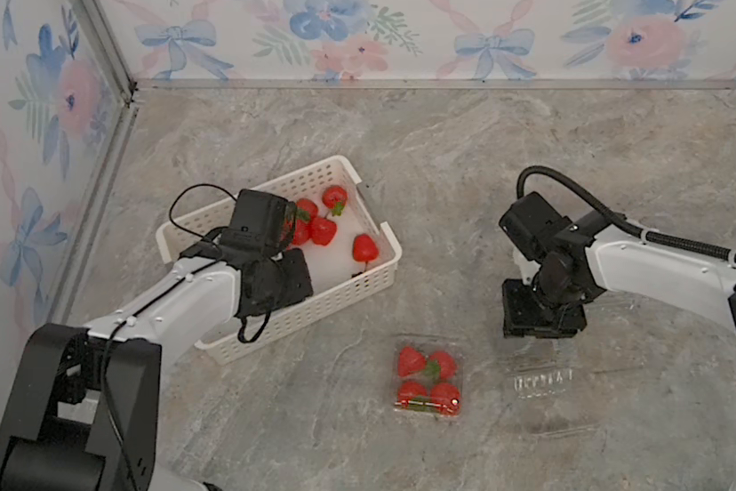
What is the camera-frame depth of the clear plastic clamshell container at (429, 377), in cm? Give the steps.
Edges: (393, 377), (465, 377)
True size ≈ 9.8 cm
Apparent size = 465 - 393 = 72 px
Focal length ≈ 660 px
Distance = focal length · true size / apparent size = 660 · 9.8 / 72 = 89.8 cm
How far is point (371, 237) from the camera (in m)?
0.993
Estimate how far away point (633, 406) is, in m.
0.871
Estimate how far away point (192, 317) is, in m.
0.570
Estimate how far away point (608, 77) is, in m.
1.267
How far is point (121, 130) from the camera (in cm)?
120.9
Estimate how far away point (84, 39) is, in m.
1.143
